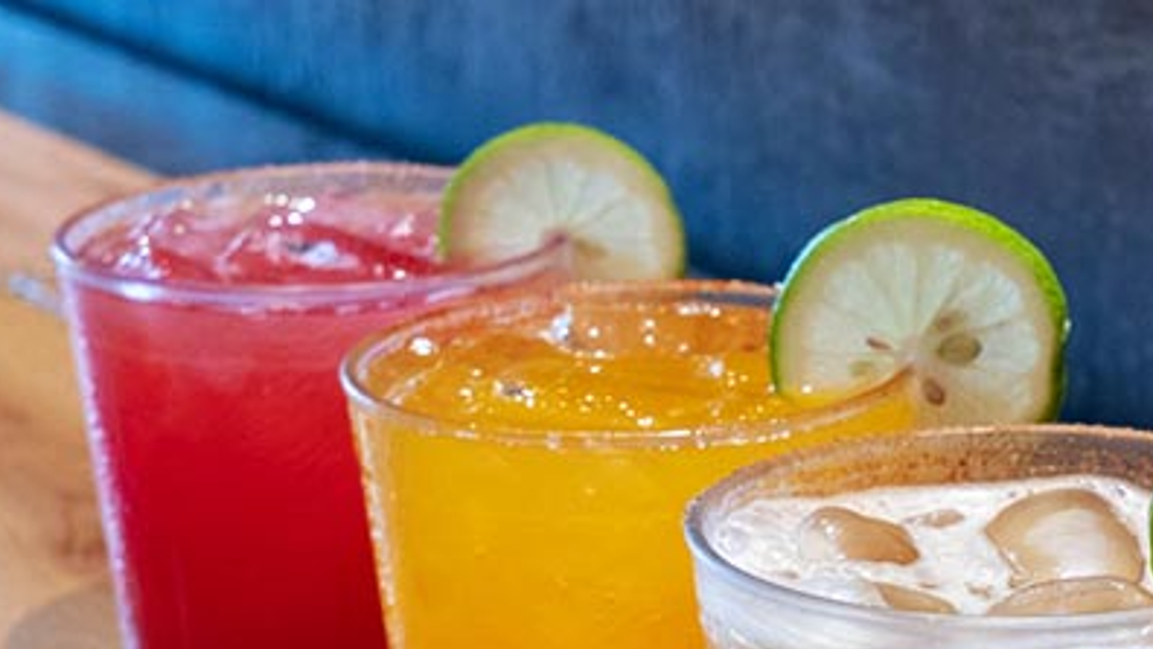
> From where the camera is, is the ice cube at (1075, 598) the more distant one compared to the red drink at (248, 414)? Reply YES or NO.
NO
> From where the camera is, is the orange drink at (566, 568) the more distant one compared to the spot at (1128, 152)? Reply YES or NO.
NO
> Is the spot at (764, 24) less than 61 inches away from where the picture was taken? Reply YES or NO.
YES
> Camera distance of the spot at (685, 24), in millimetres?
Roughly 1097 millimetres
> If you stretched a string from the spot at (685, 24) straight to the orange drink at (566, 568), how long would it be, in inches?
Roughly 13.5 inches
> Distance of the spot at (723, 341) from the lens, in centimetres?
Roughly 83.9 centimetres
